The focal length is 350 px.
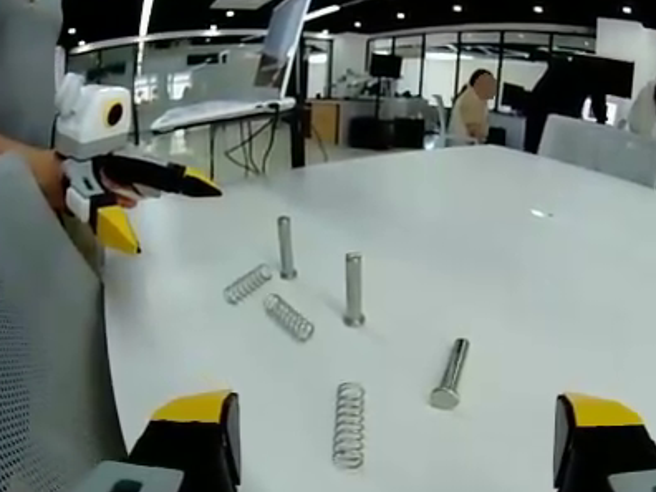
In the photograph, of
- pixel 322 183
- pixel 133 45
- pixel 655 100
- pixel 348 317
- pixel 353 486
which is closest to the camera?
pixel 353 486

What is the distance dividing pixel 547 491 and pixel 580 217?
1.640 feet

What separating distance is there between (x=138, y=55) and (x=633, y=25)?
7376mm

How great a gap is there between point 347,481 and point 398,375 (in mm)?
85

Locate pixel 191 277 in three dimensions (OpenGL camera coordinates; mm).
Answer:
(-143, -32, -345)

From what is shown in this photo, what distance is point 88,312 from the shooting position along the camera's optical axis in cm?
27.6

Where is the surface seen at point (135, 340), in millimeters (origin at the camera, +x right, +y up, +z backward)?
(-163, -76, -252)

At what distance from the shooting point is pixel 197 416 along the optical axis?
0.076 meters

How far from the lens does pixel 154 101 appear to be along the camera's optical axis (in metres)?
4.833

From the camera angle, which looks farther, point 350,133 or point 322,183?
point 350,133

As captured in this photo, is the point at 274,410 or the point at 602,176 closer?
the point at 274,410

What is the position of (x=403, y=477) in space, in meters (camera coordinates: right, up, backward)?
(0.033, -0.118, -0.147)

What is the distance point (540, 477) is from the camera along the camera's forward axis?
0.128 m

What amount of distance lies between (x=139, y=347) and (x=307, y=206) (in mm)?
342

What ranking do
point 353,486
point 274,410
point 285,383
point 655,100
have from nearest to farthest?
point 353,486 < point 274,410 < point 285,383 < point 655,100

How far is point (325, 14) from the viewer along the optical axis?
5.110 meters

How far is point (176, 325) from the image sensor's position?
27.3cm

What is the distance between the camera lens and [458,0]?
427.1 centimetres

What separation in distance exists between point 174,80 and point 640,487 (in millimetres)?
6068

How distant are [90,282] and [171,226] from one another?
184 millimetres

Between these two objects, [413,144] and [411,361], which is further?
[413,144]

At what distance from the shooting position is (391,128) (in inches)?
196.62

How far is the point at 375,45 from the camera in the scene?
17.354 ft
